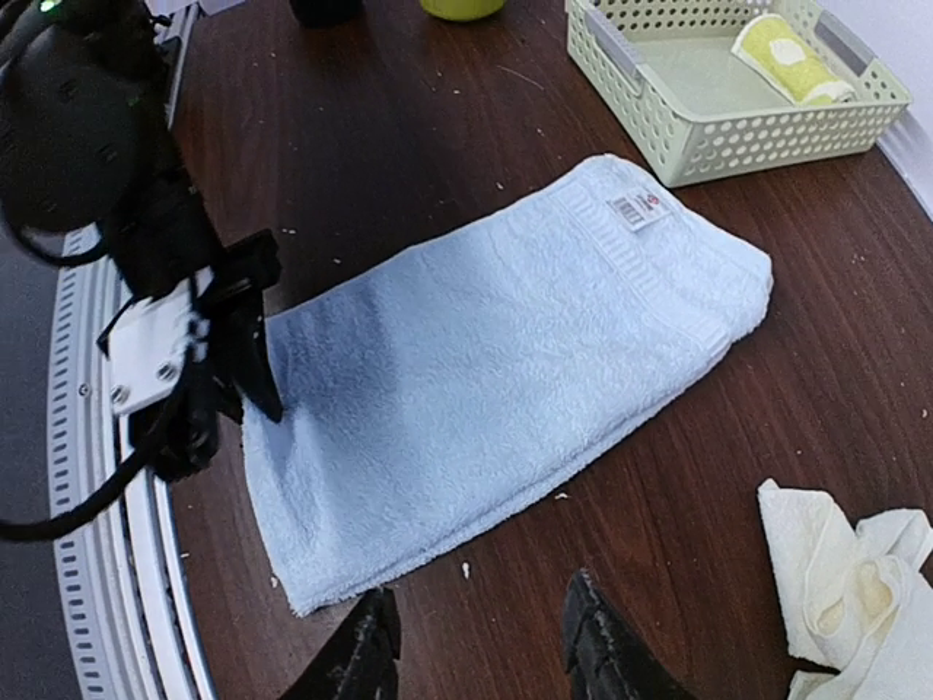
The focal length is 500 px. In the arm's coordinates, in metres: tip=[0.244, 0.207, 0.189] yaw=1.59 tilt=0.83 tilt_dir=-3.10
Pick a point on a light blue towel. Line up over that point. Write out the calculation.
Light blue towel: at (468, 372)
Where the gripper would land: (489, 576)
Offset right in the picture ≈ -0.011 m
Offset up in the picture ≈ 0.121 m
Picture right, in the arm's axes = (cos(yaw), sin(yaw)) = (cos(1.59), sin(1.59)) = (-0.019, 1.000)
Picture up, in the arm's axes = (-sin(yaw), cos(yaw)) = (-1.000, -0.019)
Move = offset right × picture right + offset up × picture up = -0.011 × (-0.019, 1.000) + 0.121 × (-1.000, -0.019) = (-0.121, -0.013) m
New position = tip + move = (0.244, 0.207) + (-0.121, -0.013) = (0.123, 0.194) m
Length of the move = √((-0.121)² + (-0.013)²) = 0.122 m
Lined up before moving (within 0.02 m)? 0.122 ≥ 0.02, so no
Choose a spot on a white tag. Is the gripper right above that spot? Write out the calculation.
White tag: at (639, 207)
Where the gripper would land: (489, 576)
Offset right in the picture ≈ 0.110 m
Offset up in the picture ≈ 0.232 m
Picture right, in the arm's axes = (cos(yaw), sin(yaw)) = (cos(1.59), sin(1.59)) = (-0.019, 1.000)
Picture up, in the arm's axes = (-sin(yaw), cos(yaw)) = (-1.000, -0.019)
Move = offset right × picture right + offset up × picture up = 0.110 × (-0.019, 1.000) + 0.232 × (-1.000, -0.019) = (-0.234, 0.106) m
New position = tip + move = (0.244, 0.207) + (-0.234, 0.106) = (0.010, 0.313) m
Length of the move = √((-0.234)² + 0.106²) = 0.257 m
Lined up (within 0.02 m)? 0.257 ≥ 0.02, so no
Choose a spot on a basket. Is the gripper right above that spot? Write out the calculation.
Basket: at (744, 137)
Where the gripper would land: (489, 576)
Offset right in the picture ≈ 0.192 m
Offset up in the picture ≈ 0.269 m
Picture right, in the arm's axes = (cos(yaw), sin(yaw)) = (cos(1.59), sin(1.59)) = (-0.019, 1.000)
Picture up, in the arm's axes = (-sin(yaw), cos(yaw)) = (-1.000, -0.019)
Move = offset right × picture right + offset up × picture up = 0.192 × (-0.019, 1.000) + 0.269 × (-1.000, -0.019) = (-0.273, 0.187) m
New position = tip + move = (0.244, 0.207) + (-0.273, 0.187) = (-0.029, 0.394) m
Length of the move = √((-0.273)² + 0.187²) = 0.331 m
Lined up (within 0.02 m)? 0.331 ≥ 0.02, so no
